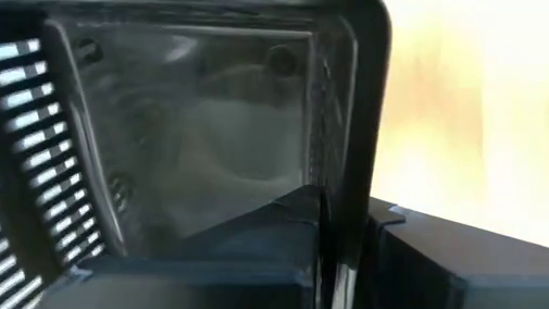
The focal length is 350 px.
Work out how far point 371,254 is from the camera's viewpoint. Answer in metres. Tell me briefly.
The distance from the camera to point 371,254 is 0.066m.

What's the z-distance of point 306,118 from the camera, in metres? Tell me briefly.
Along the camera's viewing axis, point 306,118 is 0.165m out.

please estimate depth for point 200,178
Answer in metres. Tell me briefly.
The camera is separated from point 200,178 by 0.194m.

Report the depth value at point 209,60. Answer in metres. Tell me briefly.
The estimated depth of point 209,60 from the camera is 0.165m.

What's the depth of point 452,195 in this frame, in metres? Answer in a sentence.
The distance from the camera to point 452,195 comes out to 0.179m.

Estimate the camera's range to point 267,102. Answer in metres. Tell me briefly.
The distance from the camera to point 267,102 is 0.168m.

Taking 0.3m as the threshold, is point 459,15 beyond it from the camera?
No.

